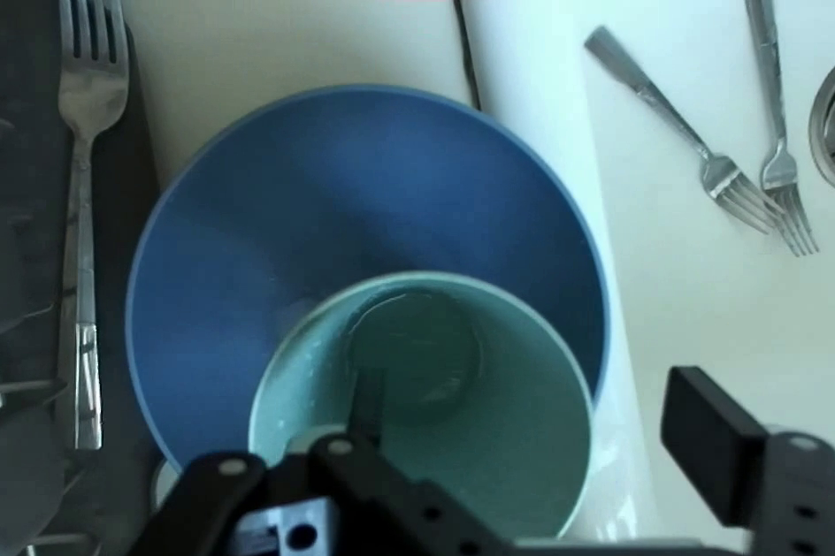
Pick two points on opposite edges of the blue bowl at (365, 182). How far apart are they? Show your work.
Real size ≈ 15.8 cm
Edges: (127, 297), (584, 226)
Size in pixels = sqrt((584 - 127)^2 + (297 - 226)^2) = 462 px
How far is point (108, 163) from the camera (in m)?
0.263
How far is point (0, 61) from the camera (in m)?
0.244
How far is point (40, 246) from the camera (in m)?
0.260
